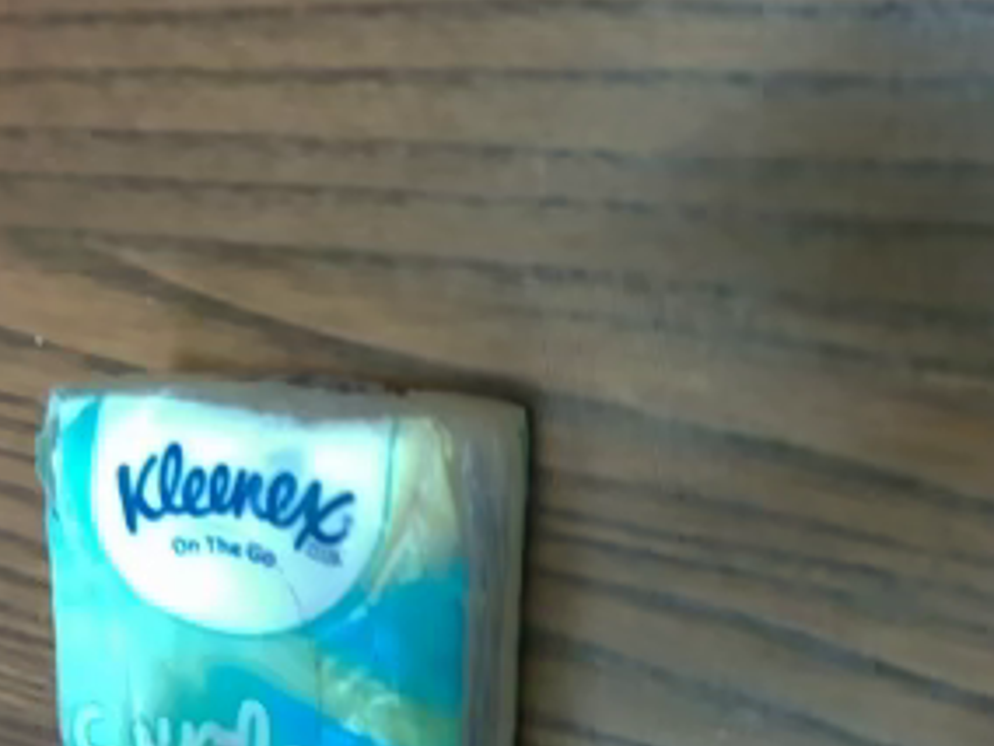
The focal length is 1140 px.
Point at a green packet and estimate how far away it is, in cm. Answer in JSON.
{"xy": [285, 520], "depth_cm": 12.0}
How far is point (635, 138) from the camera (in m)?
0.131
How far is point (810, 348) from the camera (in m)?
0.129
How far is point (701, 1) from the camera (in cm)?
12.6
